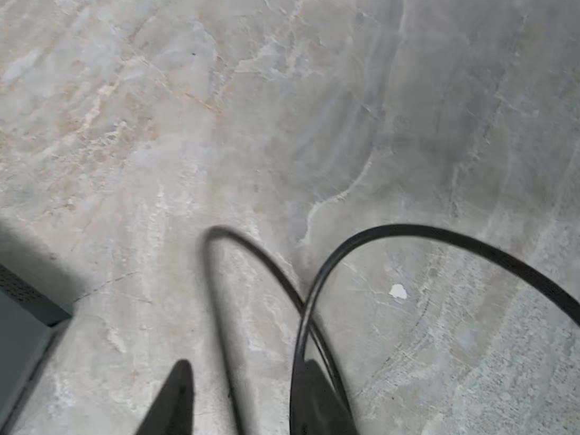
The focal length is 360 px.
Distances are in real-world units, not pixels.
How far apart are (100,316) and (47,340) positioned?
30 millimetres

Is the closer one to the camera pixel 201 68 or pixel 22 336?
pixel 22 336

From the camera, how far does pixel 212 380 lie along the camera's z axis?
20.6 centimetres

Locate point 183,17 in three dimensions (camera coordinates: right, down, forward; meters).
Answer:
(-0.073, -0.129, 0.226)

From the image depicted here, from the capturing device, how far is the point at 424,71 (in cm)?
21.9

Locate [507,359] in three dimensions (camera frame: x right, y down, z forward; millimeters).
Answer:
(107, 65, 205)

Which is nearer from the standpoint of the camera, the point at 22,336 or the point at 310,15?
the point at 22,336

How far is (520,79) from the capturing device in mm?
218

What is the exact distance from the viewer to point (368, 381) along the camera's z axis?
0.673 feet

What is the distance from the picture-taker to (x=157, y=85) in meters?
0.222

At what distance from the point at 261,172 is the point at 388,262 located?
85 millimetres

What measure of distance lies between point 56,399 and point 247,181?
0.166m

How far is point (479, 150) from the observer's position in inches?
8.45

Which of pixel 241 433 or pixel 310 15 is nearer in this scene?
pixel 241 433

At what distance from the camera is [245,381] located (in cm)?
20.6

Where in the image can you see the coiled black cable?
(402, 228)

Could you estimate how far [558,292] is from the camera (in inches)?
8.16

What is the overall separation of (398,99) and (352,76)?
2.9 cm
